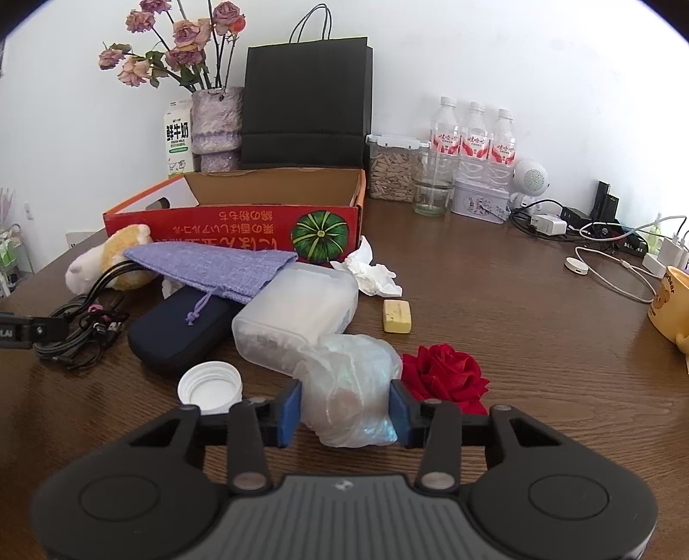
depth reading for the seed jar at pixel (392, 172)	21.8 in
spatial distance the frosted plastic box at pixel (297, 315) to the black paper bag at pixel (306, 104)	19.5 in
the navy case at pixel (181, 332) z distance from camera	7.8 in
viewer distance to the purple pouch at pixel (215, 267)	9.5 in
nearest pick (the yellow eraser at pixel (397, 315), the frosted plastic box at pixel (297, 315))	the frosted plastic box
camera range to the white cap at pixel (211, 388)	7.1 in
